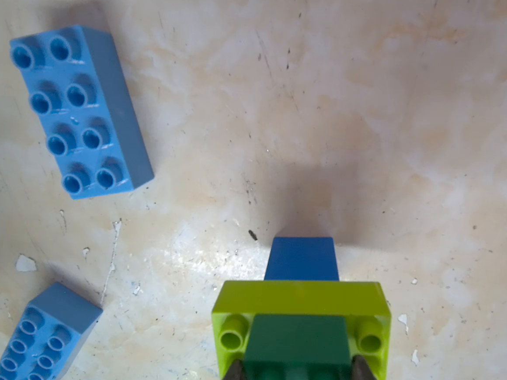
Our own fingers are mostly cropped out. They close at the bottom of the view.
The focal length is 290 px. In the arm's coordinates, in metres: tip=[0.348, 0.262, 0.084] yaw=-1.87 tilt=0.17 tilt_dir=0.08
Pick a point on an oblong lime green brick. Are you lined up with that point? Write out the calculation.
Oblong lime green brick: at (300, 300)
Going straight down, the gripper lands at: (296, 375)
Gap right in the image ≈ 0.000 m
Gap up in the image ≈ 0.020 m
Image right, in the arm's axes = (cos(yaw), sin(yaw)) = (cos(-1.87), sin(-1.87)) = (-0.295, -0.956)
Image up, in the arm's axes = (-sin(yaw), cos(yaw)) = (0.956, -0.295)
Move = gap right * image right + gap up * image up = 0.000 * (-0.295, -0.956) + 0.020 * (0.956, -0.295) = (0.019, -0.006) m
New position = tip + move = (0.348, 0.262) + (0.019, -0.006) = (0.367, 0.256) m
Distance to move = sqrt(0.019^2 + (-0.006)^2) = 0.01992 m
Lined up (within 0.02 m)? 0.01992 < 0.02, so yes
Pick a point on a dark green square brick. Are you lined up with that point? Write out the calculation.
Dark green square brick: at (298, 340)
Going straight down, the gripper lands at: (296, 375)
Gap right in the image ≈ 0.001 m
Gap up in the image ≈ 0.017 m
Image right, in the arm's axes = (cos(yaw), sin(yaw)) = (cos(-1.87), sin(-1.87)) = (-0.295, -0.956)
Image up, in the arm's axes = (-sin(yaw), cos(yaw)) = (0.956, -0.295)
Move = gap right * image right + gap up * image up = 0.001 * (-0.295, -0.956) + 0.017 * (0.956, -0.295) = (0.016, -0.006) m
New position = tip + move = (0.348, 0.262) + (0.016, -0.006) = (0.364, 0.256) m
Distance to move = sqrt(0.016^2 + (-0.006)^2) = 0.017 m
Lined up (within 0.02 m)? 0.017 < 0.02, so yes
